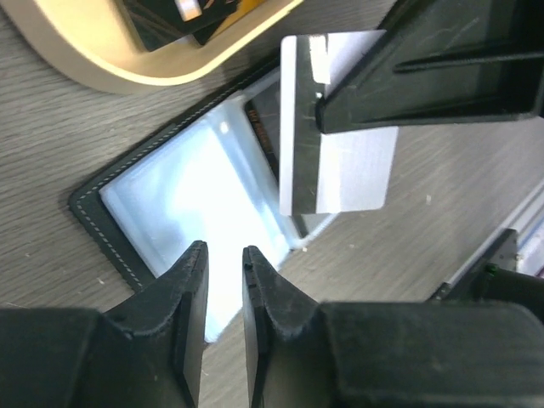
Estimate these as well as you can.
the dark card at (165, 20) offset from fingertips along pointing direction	2.7 inches
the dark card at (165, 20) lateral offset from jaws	left by 0.9 inches
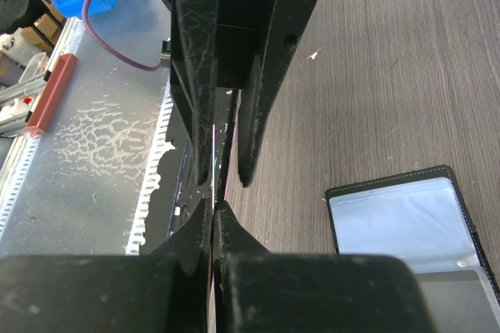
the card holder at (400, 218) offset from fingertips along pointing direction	1.9 inches
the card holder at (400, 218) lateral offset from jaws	right by 6.1 inches
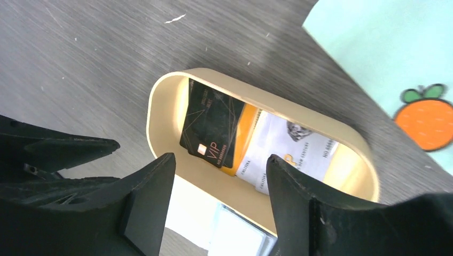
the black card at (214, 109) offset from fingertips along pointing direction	2.8 inches
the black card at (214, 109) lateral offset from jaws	left by 0.2 inches
